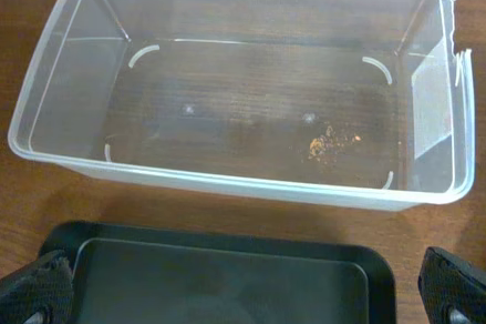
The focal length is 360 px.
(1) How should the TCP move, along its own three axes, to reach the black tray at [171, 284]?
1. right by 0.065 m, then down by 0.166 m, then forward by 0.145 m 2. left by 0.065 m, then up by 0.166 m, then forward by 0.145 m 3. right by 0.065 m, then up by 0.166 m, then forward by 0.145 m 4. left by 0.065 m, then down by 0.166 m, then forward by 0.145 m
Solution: 4.
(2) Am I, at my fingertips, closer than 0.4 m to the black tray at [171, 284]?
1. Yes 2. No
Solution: 1.
